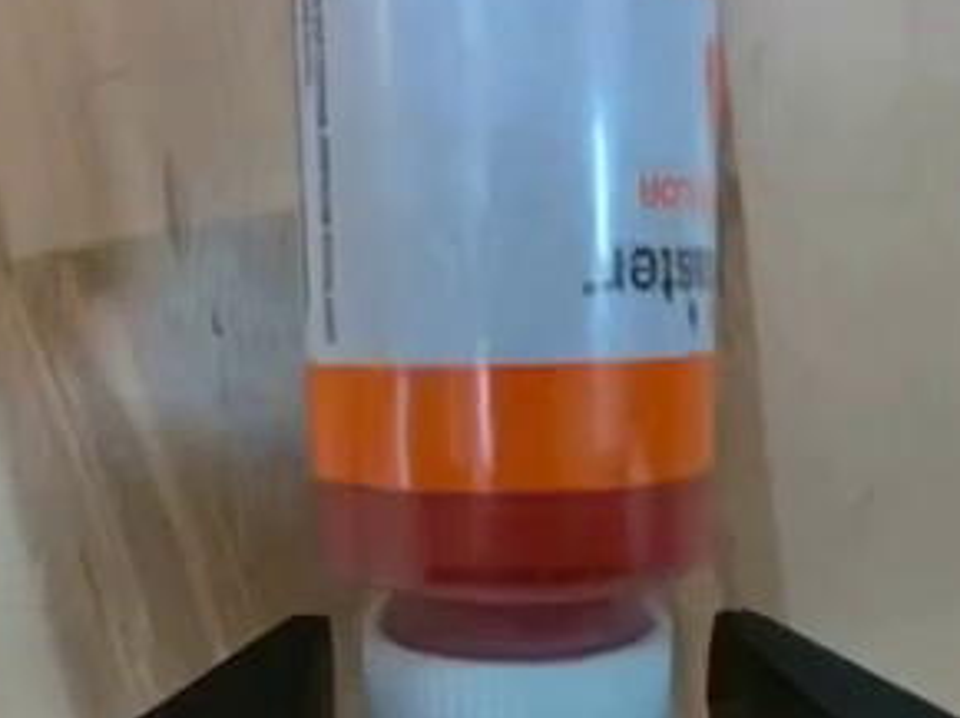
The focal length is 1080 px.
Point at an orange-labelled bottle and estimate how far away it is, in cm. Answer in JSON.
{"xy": [508, 11], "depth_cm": 8.1}
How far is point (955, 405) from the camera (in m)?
0.11
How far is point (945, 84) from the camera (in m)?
0.10
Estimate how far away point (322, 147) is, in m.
0.09
